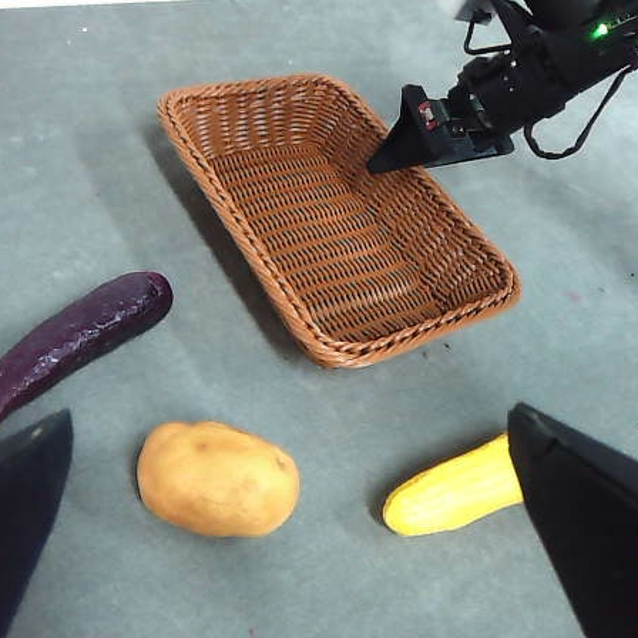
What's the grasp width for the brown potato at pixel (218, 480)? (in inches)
About 2.3 in.
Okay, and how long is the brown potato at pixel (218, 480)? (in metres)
About 0.093 m.
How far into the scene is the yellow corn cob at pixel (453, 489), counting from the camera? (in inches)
About 15.7 in.
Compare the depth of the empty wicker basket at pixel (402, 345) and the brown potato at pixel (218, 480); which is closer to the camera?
The brown potato.
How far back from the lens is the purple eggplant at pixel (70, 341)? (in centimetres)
About 40.4 cm.
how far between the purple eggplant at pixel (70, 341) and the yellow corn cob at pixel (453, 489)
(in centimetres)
About 25.4 cm.
